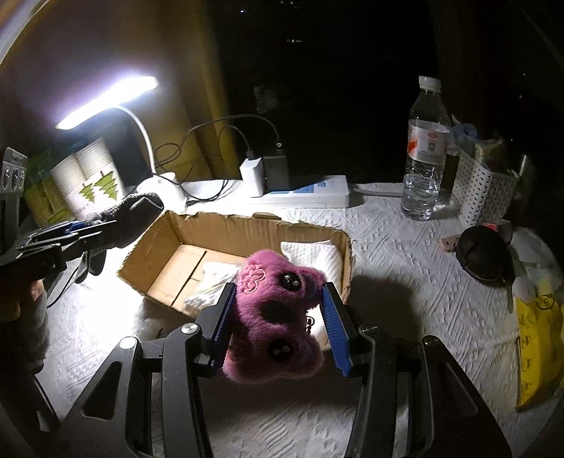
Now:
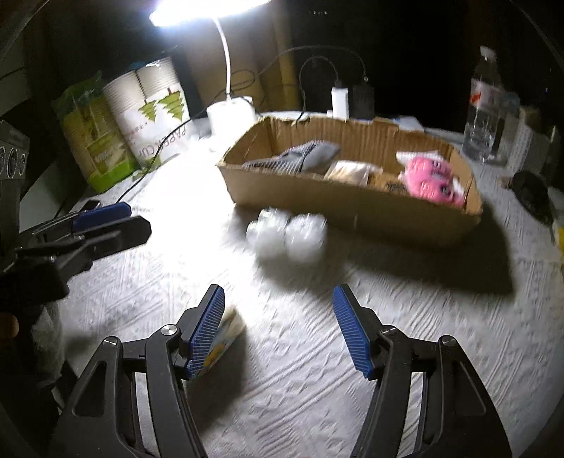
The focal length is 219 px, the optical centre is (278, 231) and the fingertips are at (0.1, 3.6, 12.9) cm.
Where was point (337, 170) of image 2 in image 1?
[208, 278]
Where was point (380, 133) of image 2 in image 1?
[262, 227]
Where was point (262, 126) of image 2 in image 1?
[163, 220]
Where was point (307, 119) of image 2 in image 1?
[196, 214]
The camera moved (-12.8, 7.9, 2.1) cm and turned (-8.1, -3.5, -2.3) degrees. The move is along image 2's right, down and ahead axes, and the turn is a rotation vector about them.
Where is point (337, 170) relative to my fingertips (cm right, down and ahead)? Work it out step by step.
Match in image 1: (208, 278)
Lens distortion: small
With the camera's turn undone = (208, 278) rotated by (8.1, 3.5, 2.3) degrees = (223, 243)
Parallax in x = 223 − 337 = -114 px
Pixels from centre = 223 − 278 = -55 px
Depth = (focal length × move right − pixels from centre × move ahead) ÷ parallax = (219 × (-12.8) − (-55) × 2.1) ÷ (-114) = (-2803.2 − (-115.5)) ÷ (-114) = -2687.7 ÷ (-114) = 23.6 cm
Right of the camera ≈ 6.6 cm
Down from the camera ≈ -6.9 cm
From the fingertips = (right, down, depth) − fingertips = (6.6, -6.9, 23.6) − (0.1, 3.6, 12.9) = (6.5, -10.5, 10.7) cm
Would closing now pinch that exact spot? no
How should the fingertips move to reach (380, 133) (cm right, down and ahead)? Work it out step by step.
Match in image 1: (262, 227)
Lens distortion: too large to triangulate
Estimated depth ≈ 22.9 cm
Right of the camera ≈ 12.6 cm
Down from the camera ≈ -12.1 cm
From the fingertips = (right, down, depth) − fingertips = (12.6, -12.1, 22.9) − (0.1, 3.6, 12.9) = (12.5, -15.7, 10.0) cm
Would closing now pinch that exact spot? no
